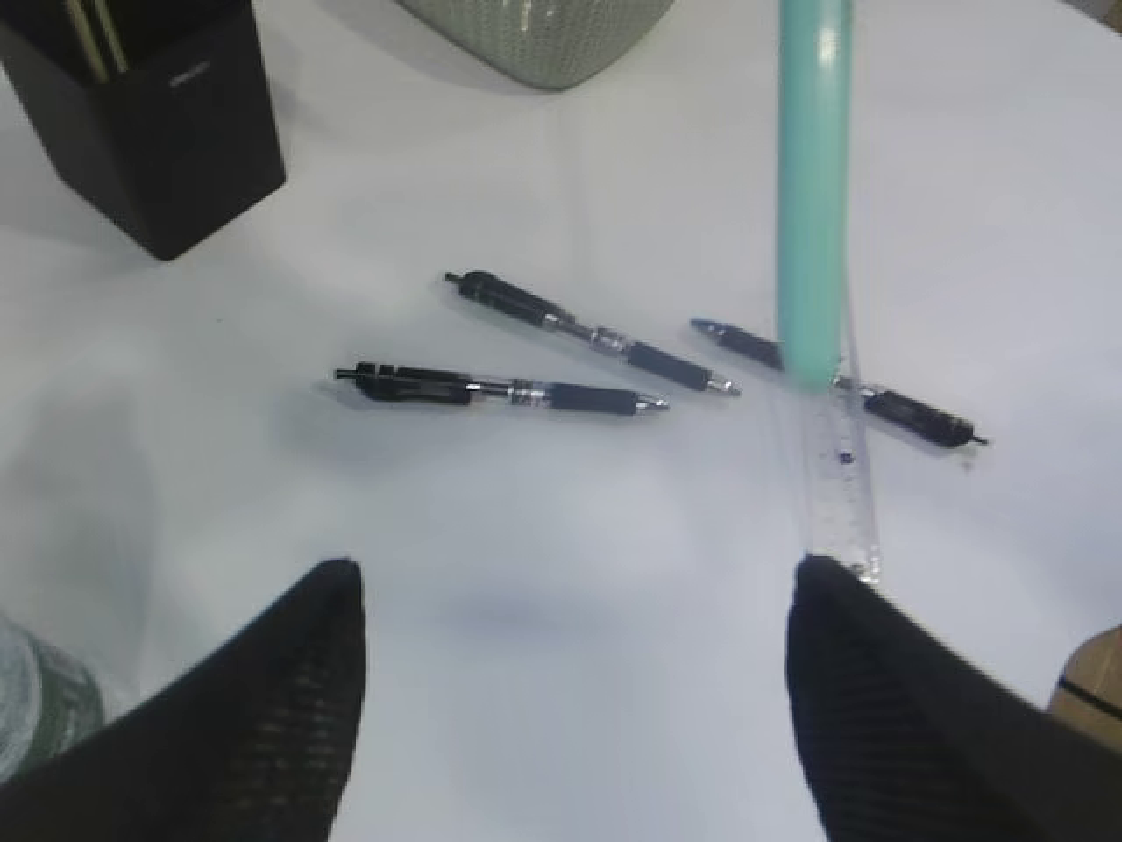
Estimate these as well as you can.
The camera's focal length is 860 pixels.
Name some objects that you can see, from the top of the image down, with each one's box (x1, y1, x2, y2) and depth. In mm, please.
1. black box: [0, 0, 286, 260]; 349 mm
2. gray woven basket: [400, 0, 673, 89]; 445 mm
3. black pen: [445, 270, 740, 396]; 398 mm
4. clear plastic ruler: [799, 314, 882, 586]; 384 mm
5. black pen: [691, 319, 989, 449]; 401 mm
6. black pen: [335, 361, 670, 416]; 365 mm

